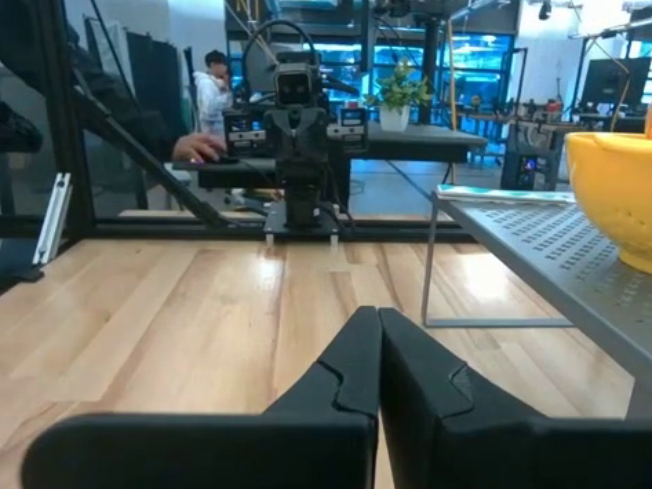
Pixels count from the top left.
Please give distance of the surface at (466, 340) from the surface at (542, 255). (in inches)
approx. 8.6 in
I'd like to know the distance between the surface at (480, 53) and the surface at (647, 411). (in inches)
approx. 200.6 in
Need the closer of the surface at (480, 53) and the surface at (465, 375) to the camera.
the surface at (465, 375)
